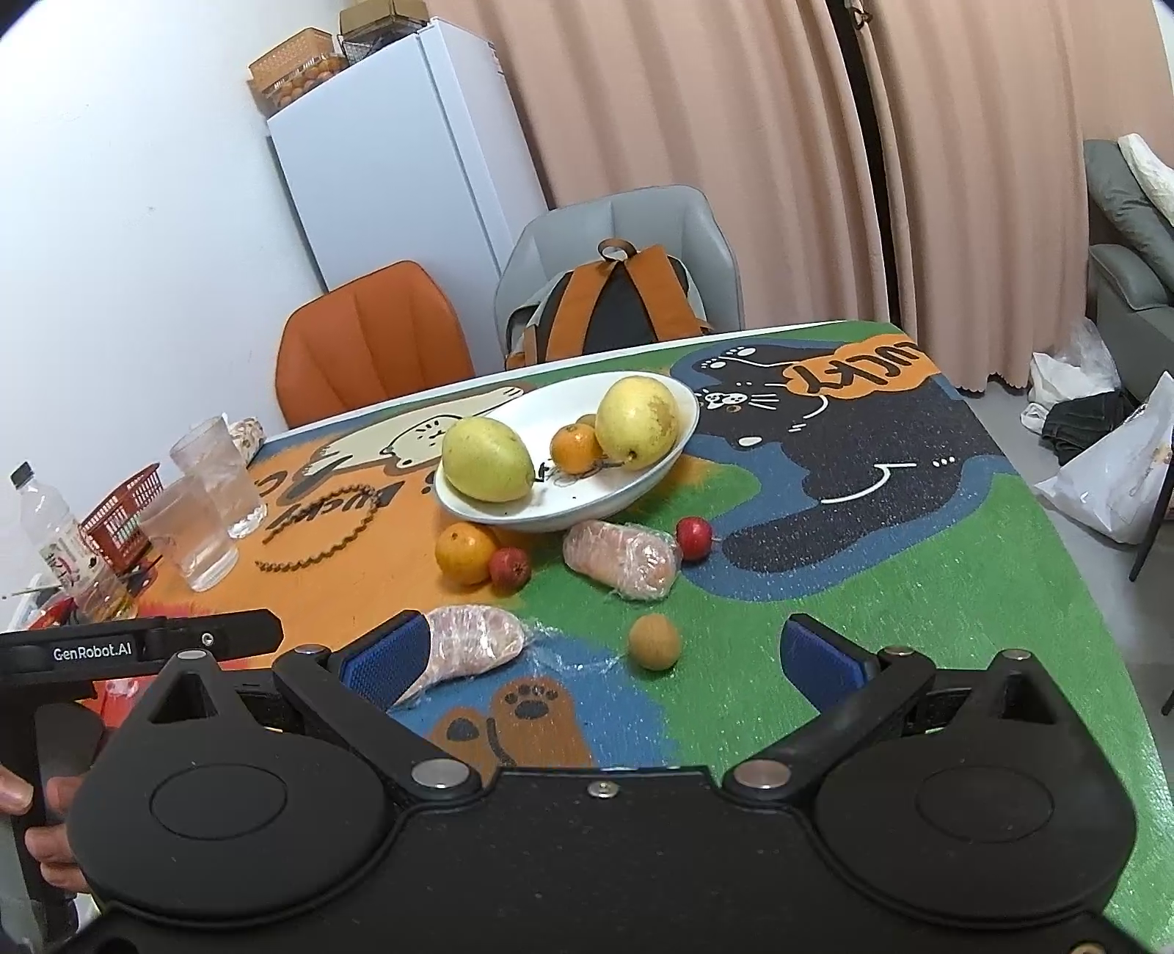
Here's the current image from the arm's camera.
* **true distance the small tan round fruit at pixel (654, 641) to the small orange at pixel (467, 548) (cm):** 14.2
* **gripper opening for the small tan round fruit at pixel (654, 641) (cm):** 2.6
* **the small orange at pixel (467, 548) distance to camera (cm):** 33.8
